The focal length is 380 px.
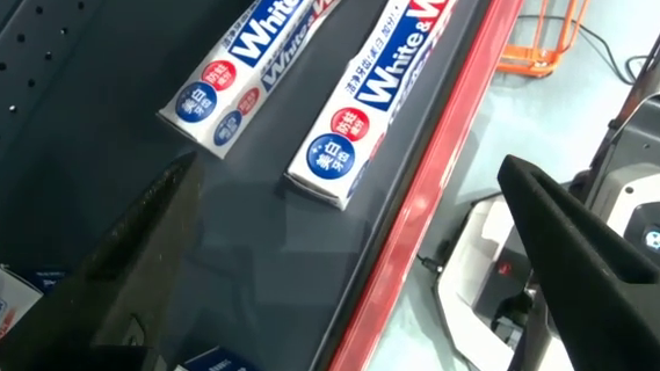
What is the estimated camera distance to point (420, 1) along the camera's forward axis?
0.816ft

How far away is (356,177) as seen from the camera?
0.772 feet

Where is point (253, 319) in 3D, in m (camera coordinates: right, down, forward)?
(-0.052, 0.091, 0.257)

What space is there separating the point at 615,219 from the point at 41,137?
0.52 meters

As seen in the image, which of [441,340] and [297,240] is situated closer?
[297,240]

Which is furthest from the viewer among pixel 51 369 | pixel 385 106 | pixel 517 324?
pixel 517 324

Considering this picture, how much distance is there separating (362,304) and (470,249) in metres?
0.72

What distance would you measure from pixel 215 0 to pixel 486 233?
804 millimetres

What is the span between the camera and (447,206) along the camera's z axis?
1.05 metres

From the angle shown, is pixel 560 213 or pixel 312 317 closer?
pixel 560 213

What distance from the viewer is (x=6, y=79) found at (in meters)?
0.28

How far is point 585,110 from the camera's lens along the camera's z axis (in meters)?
1.10

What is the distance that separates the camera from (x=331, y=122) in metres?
0.24

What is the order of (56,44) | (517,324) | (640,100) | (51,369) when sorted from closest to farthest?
(51,369), (56,44), (640,100), (517,324)

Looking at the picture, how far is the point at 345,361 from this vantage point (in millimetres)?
248

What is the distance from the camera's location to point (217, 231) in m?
0.27

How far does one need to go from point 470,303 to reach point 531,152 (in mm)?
482

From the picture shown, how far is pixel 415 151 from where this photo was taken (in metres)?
0.27

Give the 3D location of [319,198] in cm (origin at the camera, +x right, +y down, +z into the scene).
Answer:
(-0.7, 0.9, 27.1)

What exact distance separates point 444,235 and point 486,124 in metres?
0.34

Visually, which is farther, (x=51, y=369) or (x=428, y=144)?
(x=428, y=144)

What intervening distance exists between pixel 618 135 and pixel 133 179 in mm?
477

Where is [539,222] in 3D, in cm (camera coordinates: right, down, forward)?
(5.6, 1.0, 10.3)
